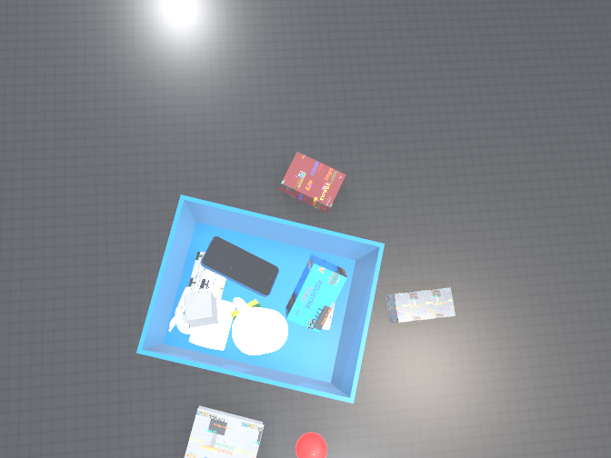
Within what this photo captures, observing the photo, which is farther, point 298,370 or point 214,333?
point 298,370

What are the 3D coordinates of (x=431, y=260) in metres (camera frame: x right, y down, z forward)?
(0.297, 0.074, 1.193)

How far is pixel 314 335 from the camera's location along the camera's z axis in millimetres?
1126

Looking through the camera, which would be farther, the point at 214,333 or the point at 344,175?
the point at 344,175

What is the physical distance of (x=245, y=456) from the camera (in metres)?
1.04

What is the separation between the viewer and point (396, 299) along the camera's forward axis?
109.1 centimetres

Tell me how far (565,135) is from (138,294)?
1.12m

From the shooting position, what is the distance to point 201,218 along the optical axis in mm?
1084

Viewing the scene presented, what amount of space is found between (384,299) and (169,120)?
66.5 centimetres

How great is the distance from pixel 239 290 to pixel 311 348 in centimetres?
20.9

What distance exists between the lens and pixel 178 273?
1.07 meters

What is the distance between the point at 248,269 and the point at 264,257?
0.10 metres

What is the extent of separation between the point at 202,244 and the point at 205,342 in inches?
10.27

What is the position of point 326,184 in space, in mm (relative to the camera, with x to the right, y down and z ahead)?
(47, -100, 1131)

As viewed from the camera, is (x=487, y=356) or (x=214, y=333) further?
(x=487, y=356)

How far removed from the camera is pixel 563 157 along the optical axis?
1.28 m

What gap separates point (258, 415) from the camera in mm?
1085

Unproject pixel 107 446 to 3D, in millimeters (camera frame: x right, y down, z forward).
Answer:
(-422, 464, 1038)

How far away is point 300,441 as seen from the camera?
3.424ft

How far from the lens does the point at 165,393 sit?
42.15 inches

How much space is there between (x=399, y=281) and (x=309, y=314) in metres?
0.27
